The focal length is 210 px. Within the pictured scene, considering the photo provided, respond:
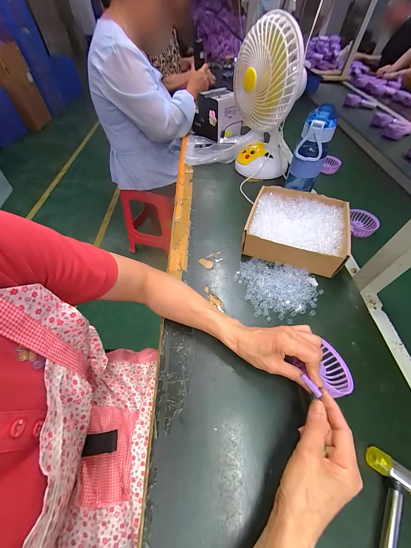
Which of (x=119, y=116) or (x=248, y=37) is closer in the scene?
(x=248, y=37)

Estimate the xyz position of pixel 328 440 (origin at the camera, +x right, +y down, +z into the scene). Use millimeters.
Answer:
(144, 194, 232)

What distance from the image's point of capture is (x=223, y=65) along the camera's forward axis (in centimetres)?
161.7

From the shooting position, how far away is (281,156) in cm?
65.9

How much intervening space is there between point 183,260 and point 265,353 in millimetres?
279

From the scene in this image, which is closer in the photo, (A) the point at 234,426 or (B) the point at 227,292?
(A) the point at 234,426

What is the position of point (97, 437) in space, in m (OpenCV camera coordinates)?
(-0.149, 0.229, 0.289)

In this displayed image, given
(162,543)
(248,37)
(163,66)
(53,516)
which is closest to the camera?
(53,516)

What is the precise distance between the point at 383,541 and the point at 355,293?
34.3cm

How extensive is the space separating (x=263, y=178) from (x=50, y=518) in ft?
2.585

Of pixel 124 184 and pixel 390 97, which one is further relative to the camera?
pixel 390 97

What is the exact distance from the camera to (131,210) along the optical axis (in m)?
1.208

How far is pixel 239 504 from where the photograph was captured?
24.4 centimetres

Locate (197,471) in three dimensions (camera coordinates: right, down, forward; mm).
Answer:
(-10, 260, 265)

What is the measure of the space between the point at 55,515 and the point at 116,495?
147 millimetres

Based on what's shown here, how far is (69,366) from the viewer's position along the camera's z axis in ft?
0.824

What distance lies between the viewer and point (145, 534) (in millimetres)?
234

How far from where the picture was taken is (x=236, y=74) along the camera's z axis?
1.833 feet

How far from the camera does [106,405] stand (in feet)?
1.148

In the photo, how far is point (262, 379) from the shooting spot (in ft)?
1.066

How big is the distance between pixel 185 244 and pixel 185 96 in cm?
66.5

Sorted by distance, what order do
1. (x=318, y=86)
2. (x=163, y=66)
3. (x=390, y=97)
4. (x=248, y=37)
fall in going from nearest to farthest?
(x=248, y=37) < (x=163, y=66) < (x=390, y=97) < (x=318, y=86)

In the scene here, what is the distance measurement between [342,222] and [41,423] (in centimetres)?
59.6
